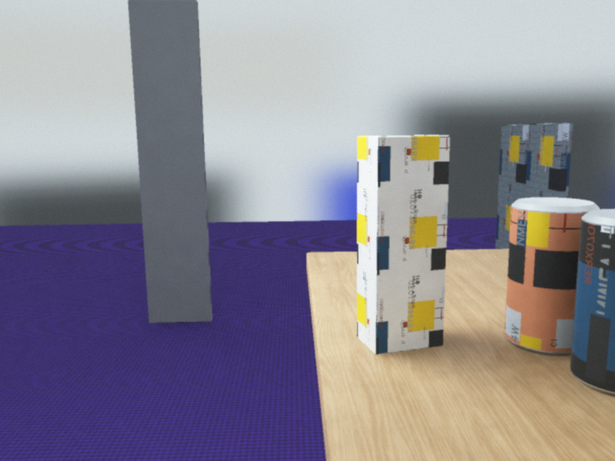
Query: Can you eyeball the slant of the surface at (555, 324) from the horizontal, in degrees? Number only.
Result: 90
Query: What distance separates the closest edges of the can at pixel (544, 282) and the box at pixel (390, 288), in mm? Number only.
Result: 56
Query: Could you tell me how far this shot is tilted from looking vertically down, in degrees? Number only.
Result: 80
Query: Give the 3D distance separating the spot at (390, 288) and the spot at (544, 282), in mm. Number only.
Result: 120
